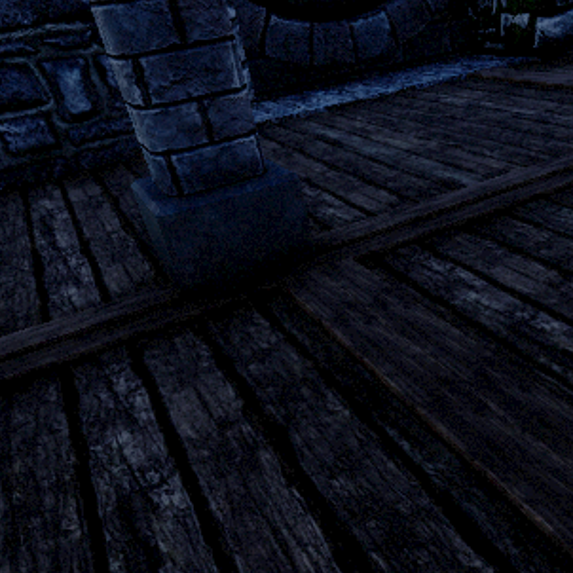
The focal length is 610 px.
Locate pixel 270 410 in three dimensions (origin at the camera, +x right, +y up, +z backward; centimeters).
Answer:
(-4, -35, -170)

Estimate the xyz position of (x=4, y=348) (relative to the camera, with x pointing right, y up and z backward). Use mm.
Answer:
(-941, -232, -2316)

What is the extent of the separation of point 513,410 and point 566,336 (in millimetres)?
425

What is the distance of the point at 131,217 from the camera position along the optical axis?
11.7 feet

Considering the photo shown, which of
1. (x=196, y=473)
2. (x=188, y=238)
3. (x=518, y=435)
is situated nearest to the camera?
(x=518, y=435)

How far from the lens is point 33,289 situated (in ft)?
9.43

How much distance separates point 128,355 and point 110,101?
3.10m

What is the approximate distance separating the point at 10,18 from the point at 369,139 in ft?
7.77

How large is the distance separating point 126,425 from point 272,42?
484 centimetres

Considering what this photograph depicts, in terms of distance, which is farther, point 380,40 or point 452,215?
point 380,40

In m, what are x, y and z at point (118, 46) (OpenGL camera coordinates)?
(-0.50, 0.74, -2.16)

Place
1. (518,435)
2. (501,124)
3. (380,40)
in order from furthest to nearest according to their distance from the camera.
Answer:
(380,40), (501,124), (518,435)

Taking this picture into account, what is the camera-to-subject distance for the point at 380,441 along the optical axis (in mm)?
1477

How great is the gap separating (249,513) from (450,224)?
5.38ft

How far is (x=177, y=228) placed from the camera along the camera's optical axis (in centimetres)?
228

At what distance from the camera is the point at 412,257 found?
2.42 m

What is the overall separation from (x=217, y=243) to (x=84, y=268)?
35.9 inches

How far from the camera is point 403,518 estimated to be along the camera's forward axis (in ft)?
4.04

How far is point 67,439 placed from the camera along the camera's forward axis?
5.93 feet

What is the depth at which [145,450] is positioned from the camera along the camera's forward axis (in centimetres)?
168

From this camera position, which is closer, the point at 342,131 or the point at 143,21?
the point at 143,21

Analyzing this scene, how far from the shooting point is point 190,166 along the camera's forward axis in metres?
2.31

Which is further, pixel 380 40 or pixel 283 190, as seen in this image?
pixel 380 40
